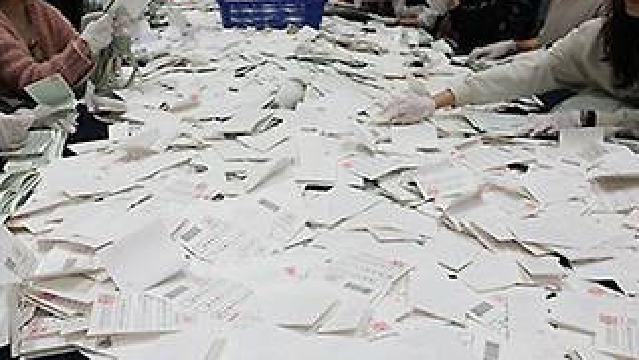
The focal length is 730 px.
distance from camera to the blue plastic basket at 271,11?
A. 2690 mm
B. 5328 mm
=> A
